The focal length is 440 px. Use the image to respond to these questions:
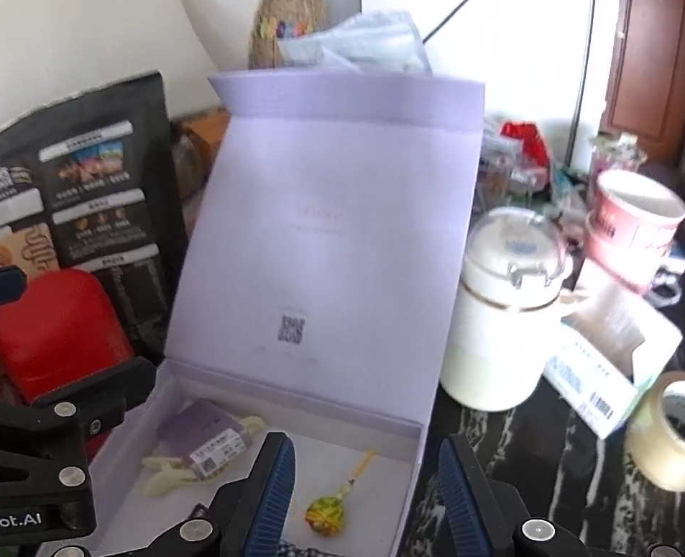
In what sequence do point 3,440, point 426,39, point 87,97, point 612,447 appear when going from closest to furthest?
point 3,440 → point 87,97 → point 612,447 → point 426,39

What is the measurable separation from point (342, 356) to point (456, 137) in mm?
187

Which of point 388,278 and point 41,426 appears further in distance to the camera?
point 388,278

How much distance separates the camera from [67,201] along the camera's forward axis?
31.0cm

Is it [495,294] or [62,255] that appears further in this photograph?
[62,255]

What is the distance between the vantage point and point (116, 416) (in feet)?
0.415

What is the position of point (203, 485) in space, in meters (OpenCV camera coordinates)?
(-0.113, 0.160, 0.310)

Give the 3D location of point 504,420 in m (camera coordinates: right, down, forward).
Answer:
(0.141, 0.121, 0.351)

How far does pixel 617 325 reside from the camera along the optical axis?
1.045ft

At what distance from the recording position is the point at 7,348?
9.48 inches

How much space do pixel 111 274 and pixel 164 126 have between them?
13.2 centimetres

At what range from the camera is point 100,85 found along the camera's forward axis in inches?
16.04

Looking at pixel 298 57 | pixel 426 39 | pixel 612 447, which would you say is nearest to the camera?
pixel 612 447

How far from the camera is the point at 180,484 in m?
0.309

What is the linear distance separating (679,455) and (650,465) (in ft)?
0.109

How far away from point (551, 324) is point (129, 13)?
0.564 meters

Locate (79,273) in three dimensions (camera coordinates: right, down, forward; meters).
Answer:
(-0.199, -0.009, 0.294)

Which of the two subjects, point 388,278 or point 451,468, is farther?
point 388,278

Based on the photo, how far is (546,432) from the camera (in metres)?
0.336

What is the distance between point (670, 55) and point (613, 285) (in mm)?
3621

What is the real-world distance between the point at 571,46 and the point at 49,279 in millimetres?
868

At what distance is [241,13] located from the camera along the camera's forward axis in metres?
0.622

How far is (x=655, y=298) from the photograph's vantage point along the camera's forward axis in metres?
0.463
